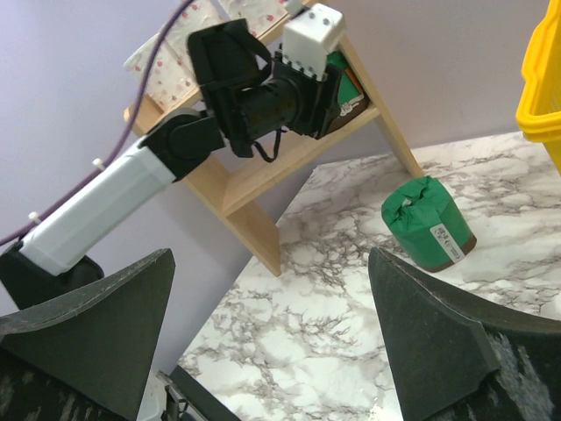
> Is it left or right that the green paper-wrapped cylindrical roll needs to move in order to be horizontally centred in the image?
left
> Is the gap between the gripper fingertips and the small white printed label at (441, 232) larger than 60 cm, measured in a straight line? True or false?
False
